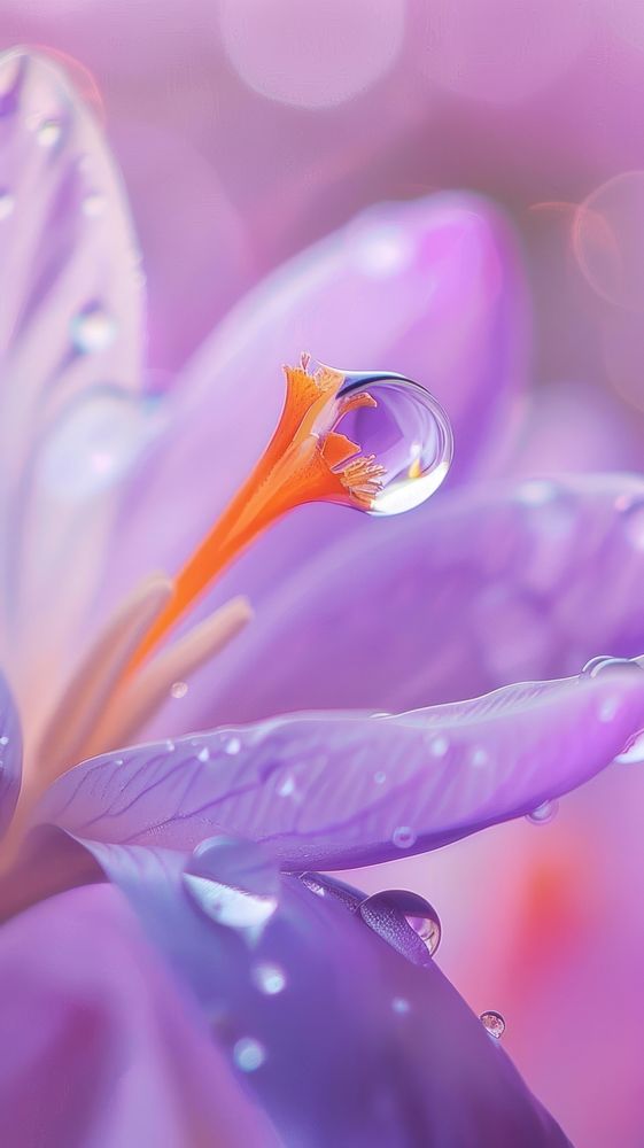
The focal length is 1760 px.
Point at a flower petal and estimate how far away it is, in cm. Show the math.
Position in the image: (343, 319)
Opposite edges: (106, 581), (505, 226)
Size in pixels = sqrt((505 - 106)**2 + (581 - 226)**2) = 534 px
Actual size ~ 1.9 cm
Depth = focal length * actual size / size in pixels = 1760 * 1.9 / 534 = 6.3 cm
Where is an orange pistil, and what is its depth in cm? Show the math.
Position in the image: (281, 483)
Opposite edges: (130, 667), (359, 392)
Size in pixels = sqrt((359 - 130)**2 + (667 - 392)**2) = 358 px
Actual size ~ 1.2 cm
Depth = focal length * actual size / size in pixels = 1760 * 1.2 / 358 = 5.9 cm
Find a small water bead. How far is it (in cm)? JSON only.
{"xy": [400, 437], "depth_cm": 5.7}
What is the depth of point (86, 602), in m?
0.060
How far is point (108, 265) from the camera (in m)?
0.062
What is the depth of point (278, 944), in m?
0.050
